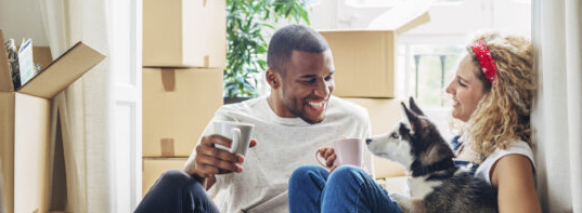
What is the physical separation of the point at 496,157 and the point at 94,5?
1.09 meters

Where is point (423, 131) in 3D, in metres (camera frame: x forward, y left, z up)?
(1.23, -0.29, -0.05)

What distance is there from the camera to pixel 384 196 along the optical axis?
4.20 ft

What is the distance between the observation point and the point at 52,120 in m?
1.50

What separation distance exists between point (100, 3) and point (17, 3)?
0.34 m

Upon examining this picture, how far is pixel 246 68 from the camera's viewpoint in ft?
10.5

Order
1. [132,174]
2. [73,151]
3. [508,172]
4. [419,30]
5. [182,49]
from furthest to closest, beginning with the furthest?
1. [419,30]
2. [182,49]
3. [132,174]
4. [73,151]
5. [508,172]

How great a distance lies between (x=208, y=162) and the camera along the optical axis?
1354mm

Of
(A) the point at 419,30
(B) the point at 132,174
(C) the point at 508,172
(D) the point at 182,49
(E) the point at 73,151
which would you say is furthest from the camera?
(A) the point at 419,30

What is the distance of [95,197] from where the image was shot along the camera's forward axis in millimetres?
1541

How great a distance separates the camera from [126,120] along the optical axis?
184 centimetres

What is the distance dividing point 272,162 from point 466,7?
2250 millimetres

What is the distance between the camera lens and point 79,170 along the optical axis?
1.53 m

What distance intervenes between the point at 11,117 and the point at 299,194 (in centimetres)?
67

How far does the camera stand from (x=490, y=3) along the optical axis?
11.3 ft

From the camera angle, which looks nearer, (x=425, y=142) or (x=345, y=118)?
(x=425, y=142)

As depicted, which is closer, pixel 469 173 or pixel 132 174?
pixel 469 173

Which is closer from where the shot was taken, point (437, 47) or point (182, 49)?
point (182, 49)

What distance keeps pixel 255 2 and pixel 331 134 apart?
185 cm

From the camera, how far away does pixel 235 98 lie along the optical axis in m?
2.84

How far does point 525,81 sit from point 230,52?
208cm

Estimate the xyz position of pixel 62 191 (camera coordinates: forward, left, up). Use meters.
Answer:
(1.59, 0.64, -0.24)

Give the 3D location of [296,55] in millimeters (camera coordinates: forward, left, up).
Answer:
(1721, -16, 154)
